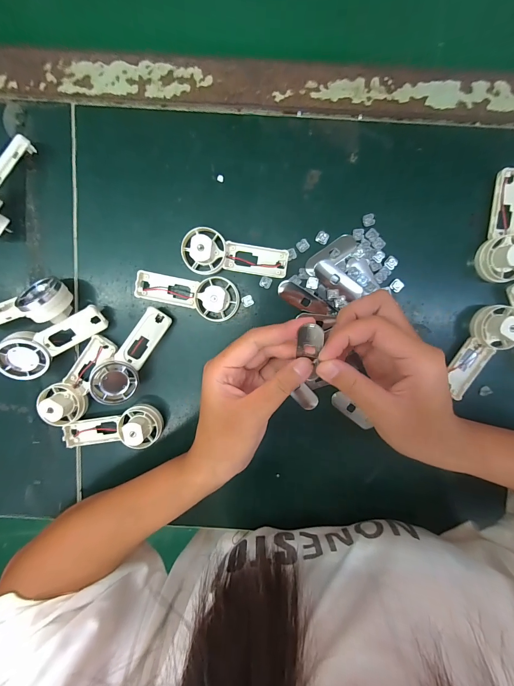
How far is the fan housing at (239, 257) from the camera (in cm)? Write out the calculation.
Endpoints: (181, 244), (286, 274)
Real size ≈ 9.6 cm
Apparent size = sqrt((286 - 181)^2 + (274 - 244)^2) = 109 px
Focal length ≈ 290 px
Depth = focal length * real size / apparent size = 290 * 9.6 / 109 = 25.5 cm
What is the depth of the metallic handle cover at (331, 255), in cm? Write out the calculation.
Endpoints: (306, 273), (354, 238)
Real size ≈ 5.3 cm
Apparent size = sqrt((354 - 306)^2 + (273 - 238)^2) = 59 px
Depth = focal length * real size / apparent size = 290 * 5.3 / 59 = 26.1 cm
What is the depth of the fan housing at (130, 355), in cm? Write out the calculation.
Endpoints: (169, 316), (95, 401)
Real size ≈ 10.3 cm
Apparent size = sqrt((169 - 95)^2 + (401 - 316)^2) = 113 px
Depth = focal length * real size / apparent size = 290 * 10.3 / 113 = 26.4 cm
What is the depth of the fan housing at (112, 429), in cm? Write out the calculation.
Endpoints: (66, 446), (163, 419)
Real size ≈ 9.5 cm
Apparent size = sqrt((163 - 66)^2 + (446 - 419)^2) = 101 px
Depth = focal length * real size / apparent size = 290 * 9.5 / 101 = 27.3 cm
